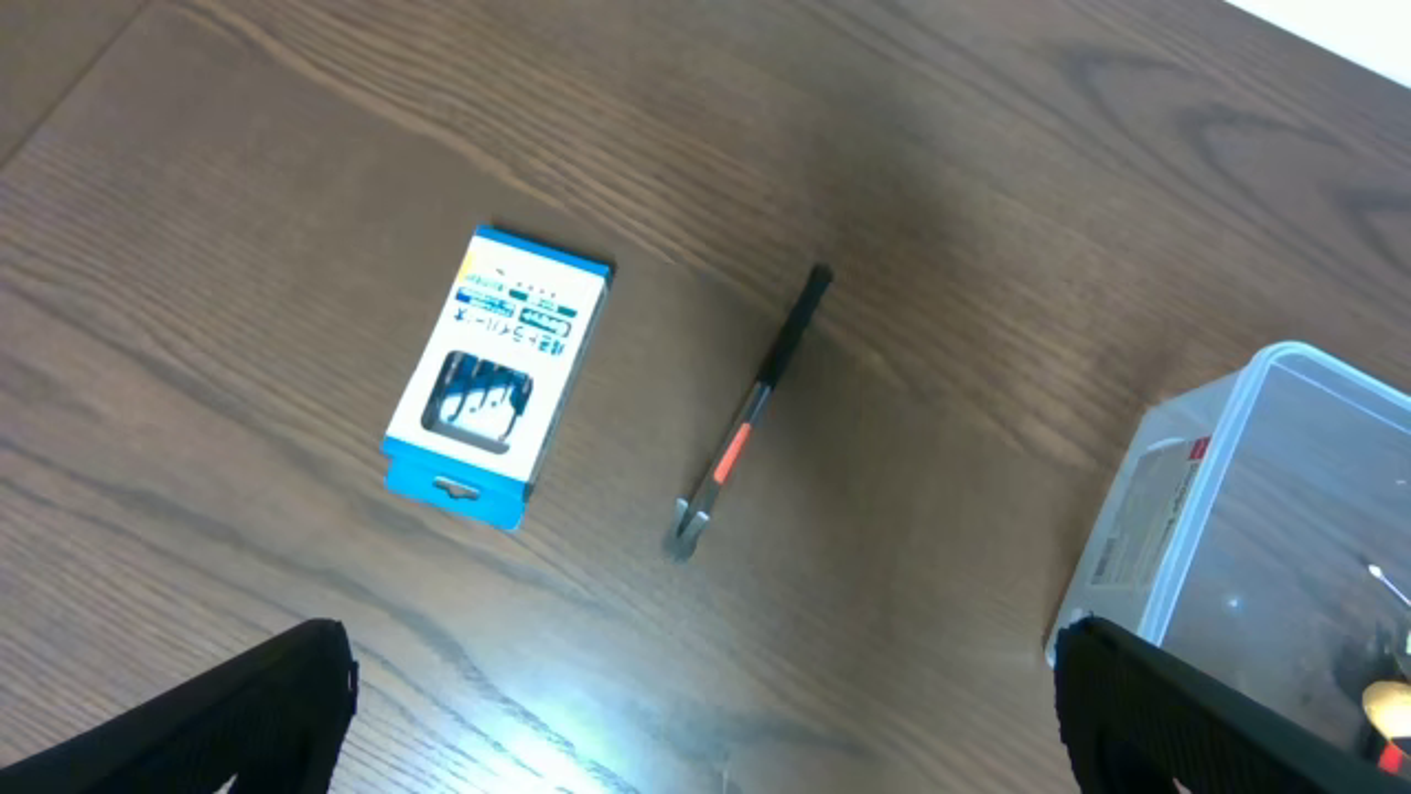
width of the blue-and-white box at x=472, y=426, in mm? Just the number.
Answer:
80
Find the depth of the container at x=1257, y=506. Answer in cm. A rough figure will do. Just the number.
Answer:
40
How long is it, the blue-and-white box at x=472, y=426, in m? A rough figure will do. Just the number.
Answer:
0.15
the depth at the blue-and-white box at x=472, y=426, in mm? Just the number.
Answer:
375
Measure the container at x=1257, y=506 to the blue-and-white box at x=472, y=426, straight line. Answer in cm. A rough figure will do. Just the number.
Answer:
44
